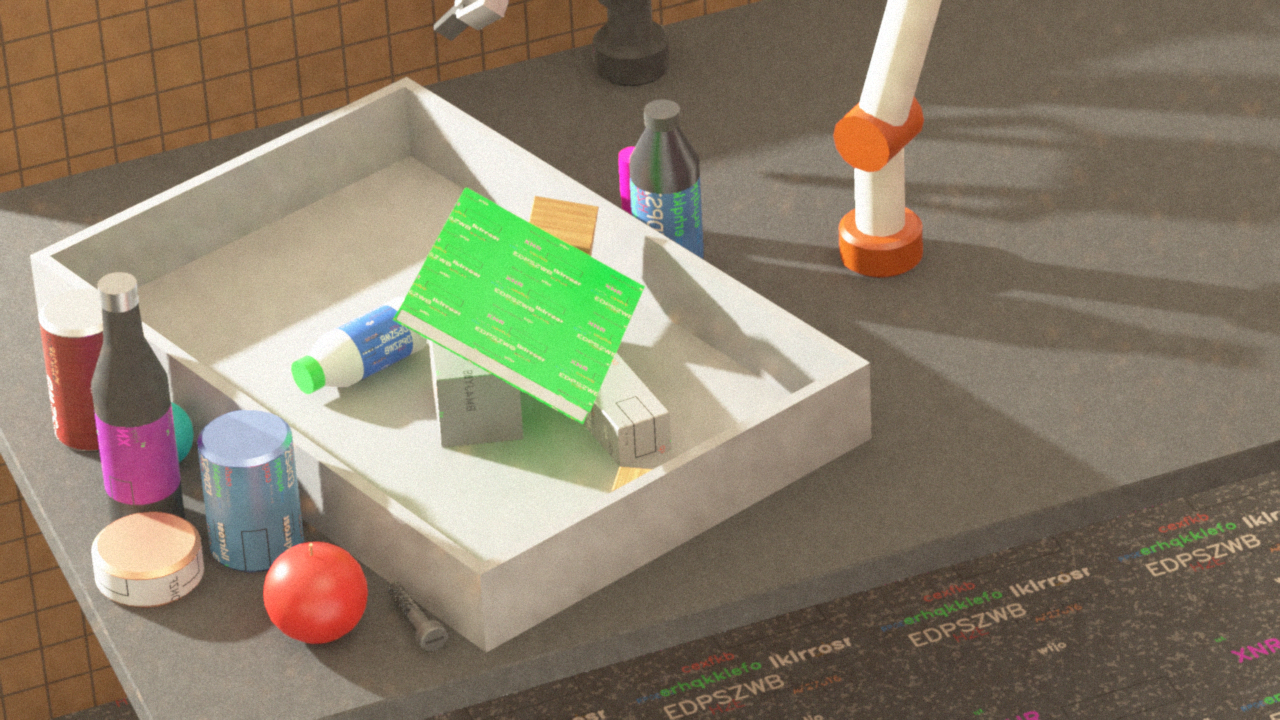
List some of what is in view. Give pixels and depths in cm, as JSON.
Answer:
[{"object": "bottle", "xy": [133, 410], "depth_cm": 384.5}]

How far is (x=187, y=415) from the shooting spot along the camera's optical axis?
3992 mm

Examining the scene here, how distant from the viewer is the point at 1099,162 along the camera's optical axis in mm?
4308

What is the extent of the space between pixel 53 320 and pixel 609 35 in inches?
27.56

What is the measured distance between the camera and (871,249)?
415.9cm

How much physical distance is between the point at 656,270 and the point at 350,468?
325 millimetres

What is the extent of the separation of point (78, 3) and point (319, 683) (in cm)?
85.2

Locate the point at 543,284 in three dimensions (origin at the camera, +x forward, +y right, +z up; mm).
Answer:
(3989, -78, 61)

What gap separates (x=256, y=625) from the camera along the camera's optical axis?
3.83 meters

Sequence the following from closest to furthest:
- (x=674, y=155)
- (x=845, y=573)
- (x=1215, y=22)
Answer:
(x=845, y=573)
(x=674, y=155)
(x=1215, y=22)

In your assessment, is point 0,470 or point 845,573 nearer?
point 845,573

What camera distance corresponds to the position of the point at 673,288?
411.1cm

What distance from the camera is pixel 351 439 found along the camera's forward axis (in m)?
4.02

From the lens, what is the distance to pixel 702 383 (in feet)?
13.32

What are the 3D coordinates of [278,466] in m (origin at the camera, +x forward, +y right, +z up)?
(3.834, -0.280, -0.083)

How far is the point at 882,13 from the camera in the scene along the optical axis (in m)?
4.53

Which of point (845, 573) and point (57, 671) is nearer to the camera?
point (845, 573)

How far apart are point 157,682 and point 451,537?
275mm
